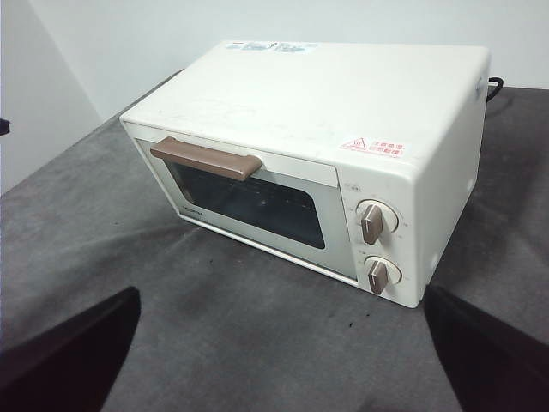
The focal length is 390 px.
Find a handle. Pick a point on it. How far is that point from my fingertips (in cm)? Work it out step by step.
Where the fingertips would meet: pixel (284, 297), depth ~ 12.3 cm
Handle: pixel (221, 163), depth ~ 36.6 cm
Ahead = object depth - fingertip depth = 36.6 - 12.3 = 24.3 cm
Right of the fingertips ~ -5.8 cm
Down from the fingertips ~ -6.9 cm
Straight-line distance = sqrt(ahead**2 + right**2 + down**2) = sqrt(24.3**2 + (-5.8)**2 + (-6.9)**2) = 25.9 cm
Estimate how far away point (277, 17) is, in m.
0.810
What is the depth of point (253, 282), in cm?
49.4
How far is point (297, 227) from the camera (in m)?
0.420
